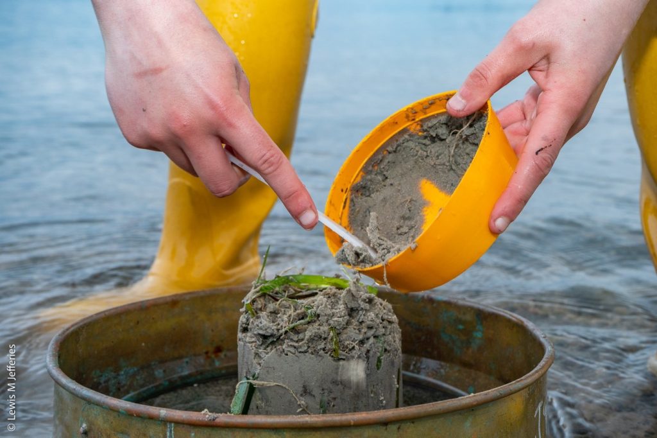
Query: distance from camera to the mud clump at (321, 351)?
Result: Estimated at 68.5 centimeters.
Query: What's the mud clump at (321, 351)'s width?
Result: roughly 9.7 centimeters
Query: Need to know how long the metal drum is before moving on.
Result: It measures roughly 32.1 centimeters.
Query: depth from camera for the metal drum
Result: I'd say 81.8 centimeters.
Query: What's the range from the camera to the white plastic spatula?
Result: Approximately 70.2 centimeters.
